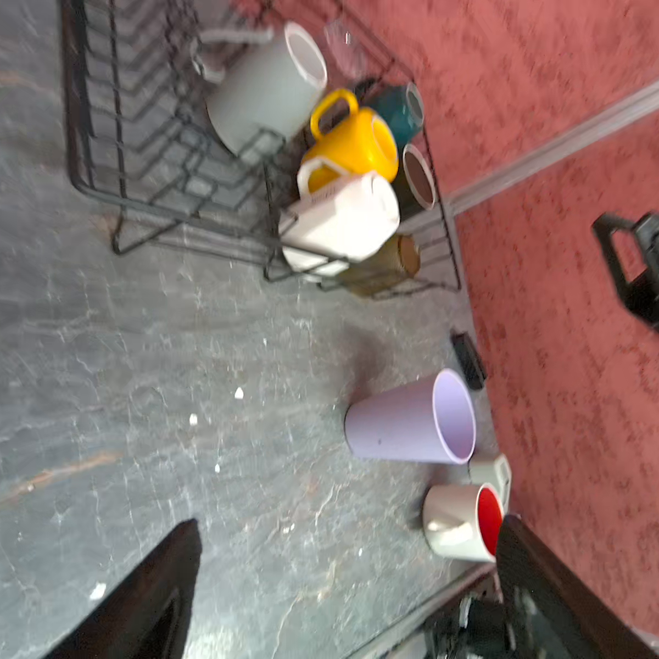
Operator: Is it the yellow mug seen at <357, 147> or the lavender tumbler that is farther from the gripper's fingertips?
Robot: the yellow mug
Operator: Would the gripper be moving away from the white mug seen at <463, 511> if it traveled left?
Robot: yes
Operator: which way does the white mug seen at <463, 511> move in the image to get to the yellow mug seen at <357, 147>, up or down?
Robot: up
